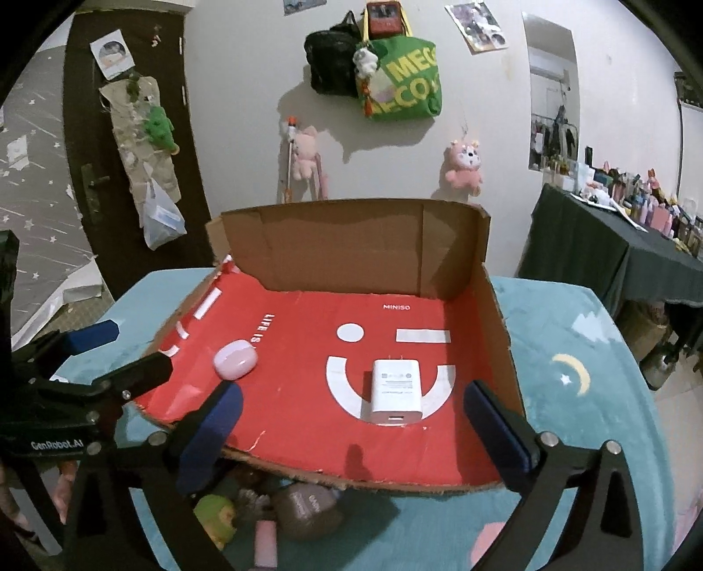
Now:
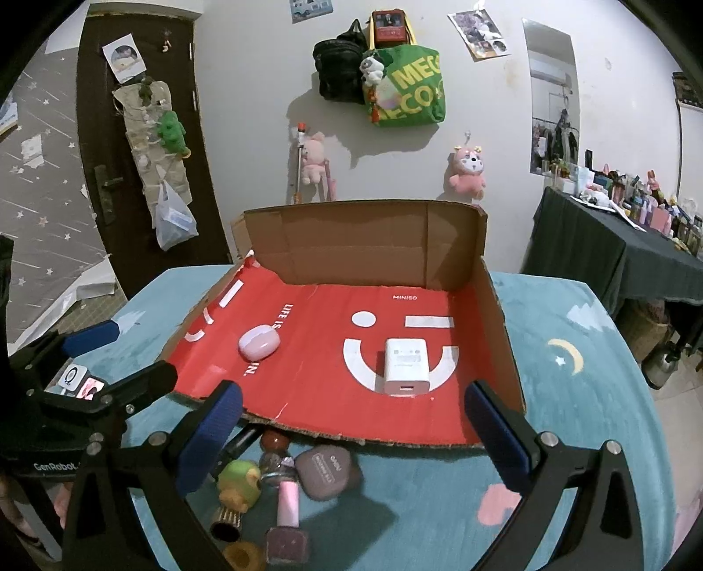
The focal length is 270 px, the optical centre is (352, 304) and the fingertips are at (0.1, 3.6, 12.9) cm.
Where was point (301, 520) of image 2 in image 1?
[280, 562]
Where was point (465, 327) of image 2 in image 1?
[463, 339]
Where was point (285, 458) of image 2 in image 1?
[261, 496]
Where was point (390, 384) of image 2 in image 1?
[378, 414]
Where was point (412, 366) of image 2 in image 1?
[403, 394]
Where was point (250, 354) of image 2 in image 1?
[226, 373]
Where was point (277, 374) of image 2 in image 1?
[254, 398]
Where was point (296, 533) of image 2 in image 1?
out of view
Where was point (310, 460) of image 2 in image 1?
[288, 498]
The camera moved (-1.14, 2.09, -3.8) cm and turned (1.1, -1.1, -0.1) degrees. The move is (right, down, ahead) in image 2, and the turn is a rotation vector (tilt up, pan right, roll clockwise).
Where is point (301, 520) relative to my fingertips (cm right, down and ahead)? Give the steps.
In image 1: (280, 562)
Lens distortion: too large to triangulate
Depth by eye ≈ 16.7 cm
Right of the camera ≈ -4.2 cm
Down from the camera ≈ 17.9 cm
Offset = (right, down, depth) - fingertips = (-4.2, 17.9, 16.7) - (0.1, 3.6, 12.9) = (-4.3, 14.3, 3.8) cm
Between the fingers? no
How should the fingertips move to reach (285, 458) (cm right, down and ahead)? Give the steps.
In image 1: (261, 496)
Lens distortion: too large to triangulate
Depth by eye ≈ 19.7 cm
Right of the camera ≈ -5.7 cm
Down from the camera ≈ 13.1 cm
Offset = (right, down, depth) - fingertips = (-5.7, 13.1, 19.7) - (0.1, 3.6, 12.9) = (-5.8, 9.5, 6.8) cm
Between the fingers? no
